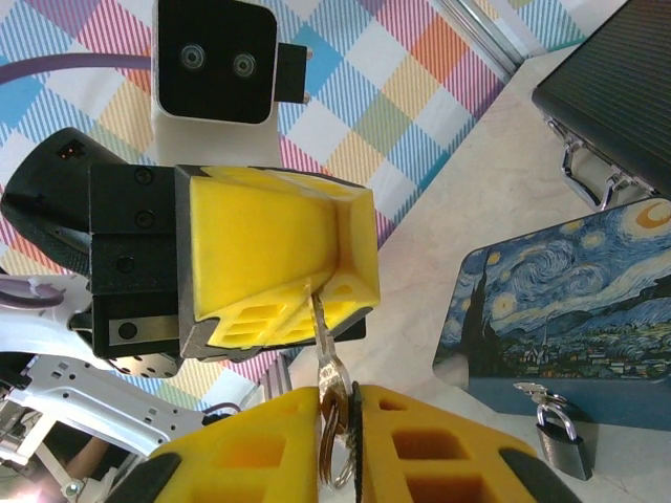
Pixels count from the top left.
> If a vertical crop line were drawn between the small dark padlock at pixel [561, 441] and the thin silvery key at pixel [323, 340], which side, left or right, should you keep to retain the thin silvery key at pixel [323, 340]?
left
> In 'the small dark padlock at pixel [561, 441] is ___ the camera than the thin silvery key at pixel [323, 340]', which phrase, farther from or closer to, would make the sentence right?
farther from
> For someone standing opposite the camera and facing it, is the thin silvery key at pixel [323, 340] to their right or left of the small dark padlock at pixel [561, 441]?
right
